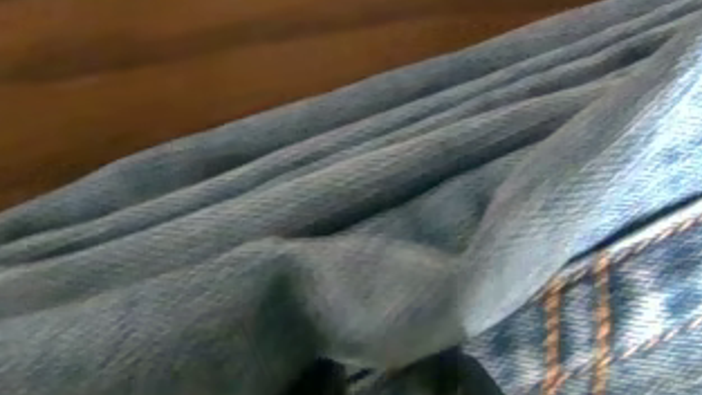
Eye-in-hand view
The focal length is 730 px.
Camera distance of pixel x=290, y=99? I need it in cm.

The camera is 10.7 cm from pixel x=290, y=99.

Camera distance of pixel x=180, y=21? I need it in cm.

The camera is 10.0 cm from pixel x=180, y=21.

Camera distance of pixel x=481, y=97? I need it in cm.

The camera is 10.7 cm from pixel x=481, y=97.

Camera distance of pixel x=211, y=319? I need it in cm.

The camera is 9.4 cm from pixel x=211, y=319.

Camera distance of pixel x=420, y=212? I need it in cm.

The camera is 10.2 cm from pixel x=420, y=212.

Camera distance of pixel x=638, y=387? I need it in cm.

The camera is 10.0 cm from pixel x=638, y=387.

